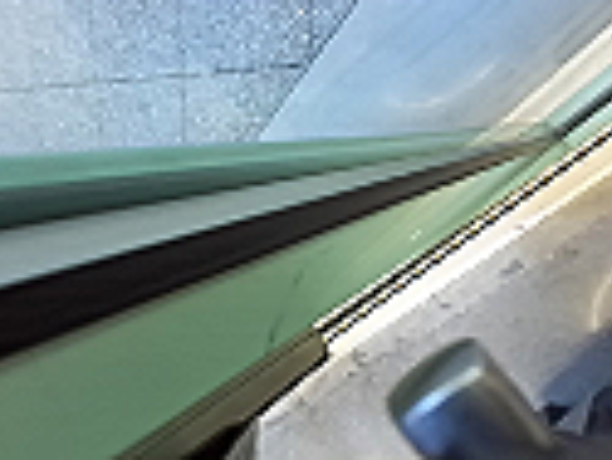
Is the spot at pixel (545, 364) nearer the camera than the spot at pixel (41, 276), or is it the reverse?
spot at pixel (41, 276)
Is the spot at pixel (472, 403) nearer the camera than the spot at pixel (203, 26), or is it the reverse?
spot at pixel (472, 403)
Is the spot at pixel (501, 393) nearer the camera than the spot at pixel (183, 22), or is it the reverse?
spot at pixel (501, 393)
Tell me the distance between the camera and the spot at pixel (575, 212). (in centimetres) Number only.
88.2
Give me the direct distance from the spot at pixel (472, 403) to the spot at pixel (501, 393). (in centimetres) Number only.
1.3
